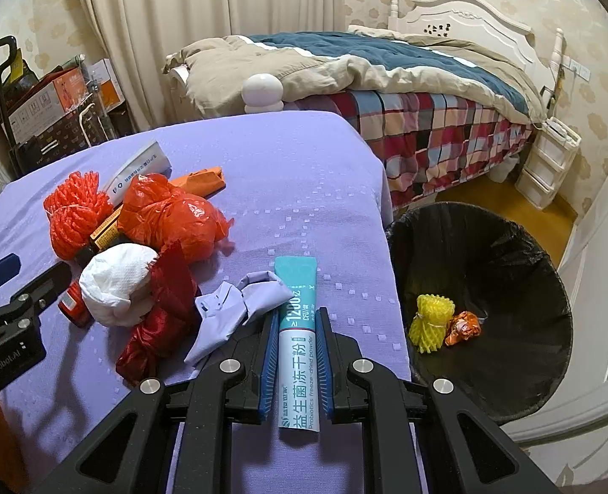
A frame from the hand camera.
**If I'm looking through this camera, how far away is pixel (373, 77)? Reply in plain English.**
Its depth is about 41.4 centimeters.

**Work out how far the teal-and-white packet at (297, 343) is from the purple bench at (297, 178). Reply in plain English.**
approx 13.8 centimeters

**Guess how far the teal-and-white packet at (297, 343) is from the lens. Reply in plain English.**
Estimated at 10.6 centimeters.

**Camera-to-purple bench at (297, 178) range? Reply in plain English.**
Close to 20.5 centimeters.

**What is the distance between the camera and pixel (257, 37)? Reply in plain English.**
97.9 centimeters, roughly.

